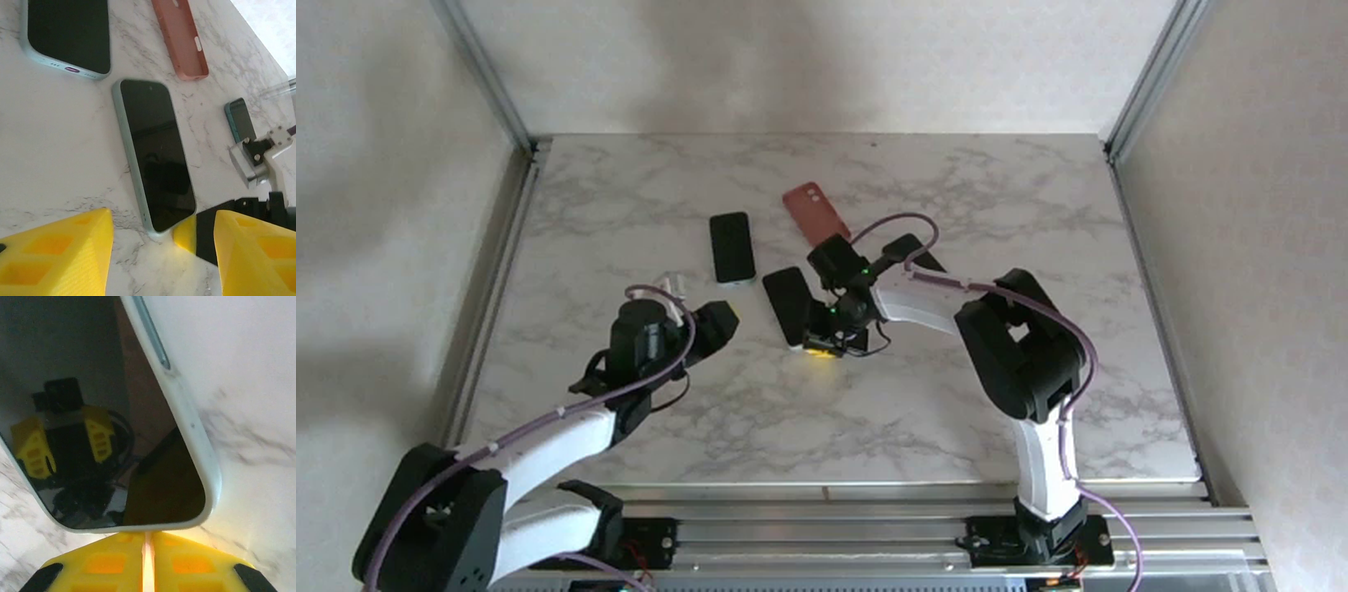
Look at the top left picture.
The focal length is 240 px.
the salmon-pink soft phone case at (180, 37) vs the small teal-edged phone at (240, 120) closest = the salmon-pink soft phone case
point (6, 70) vs point (287, 249) closest = point (287, 249)
point (51, 149) vs point (146, 235) closest = point (51, 149)
point (146, 242) vs point (250, 251) closest = point (250, 251)
lens-to-point (222, 97) distance = 0.388 m
range the salmon-pink soft phone case at (180, 37) to the small teal-edged phone at (240, 120) = 0.165 m
